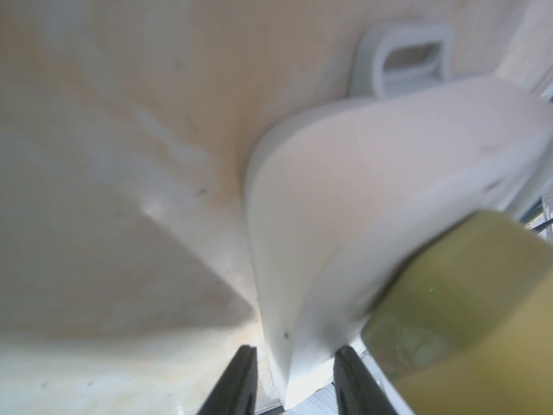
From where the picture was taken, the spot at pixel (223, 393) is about 6 cm away.
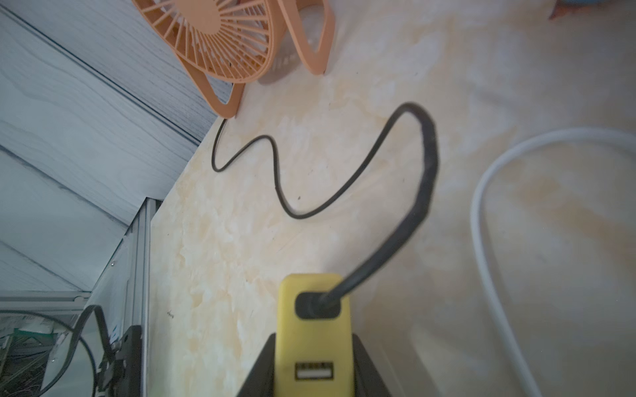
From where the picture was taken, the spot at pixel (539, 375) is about 7 cm away.
